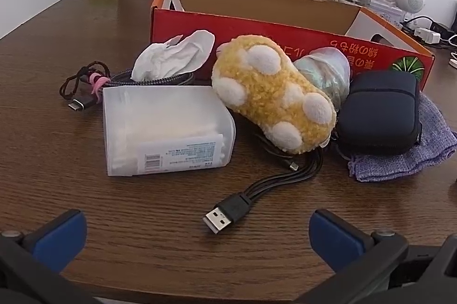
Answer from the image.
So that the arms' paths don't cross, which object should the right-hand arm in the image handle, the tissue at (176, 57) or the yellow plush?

the yellow plush

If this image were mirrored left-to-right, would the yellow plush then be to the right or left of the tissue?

left

